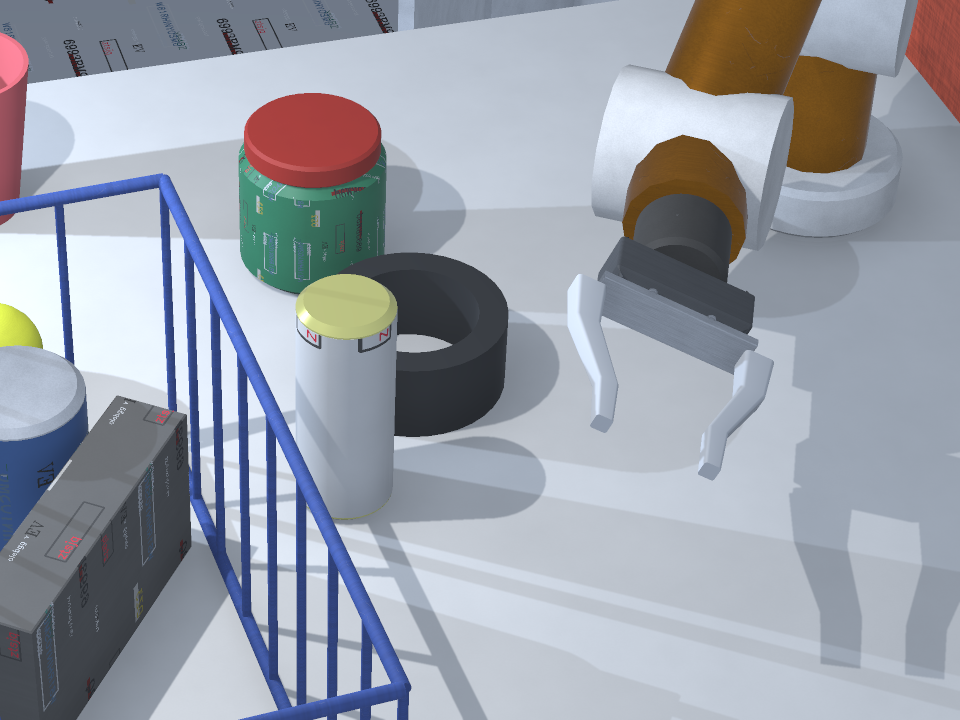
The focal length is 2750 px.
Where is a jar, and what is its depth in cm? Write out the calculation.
Position in the image: (310, 189)
Opposite edges: (239, 193), (385, 193)
Size in the image = 385 - 239 = 146 px
Physical size: about 8.6 cm
Depth = focal length * physical size / size in the image = 2750 * 8.6 / 146 = 162.0 cm
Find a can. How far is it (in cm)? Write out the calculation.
Position in the image: (347, 391)
Opposite edges: (296, 397), (394, 397)
Size in the image = 394 - 296 = 98 px
Physical size: about 5.2 cm
Depth = focal length * physical size / size in the image = 2750 * 5.2 / 98 = 145.9 cm
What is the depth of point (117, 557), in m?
1.371
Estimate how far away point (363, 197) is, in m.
1.610
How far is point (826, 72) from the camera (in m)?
1.659
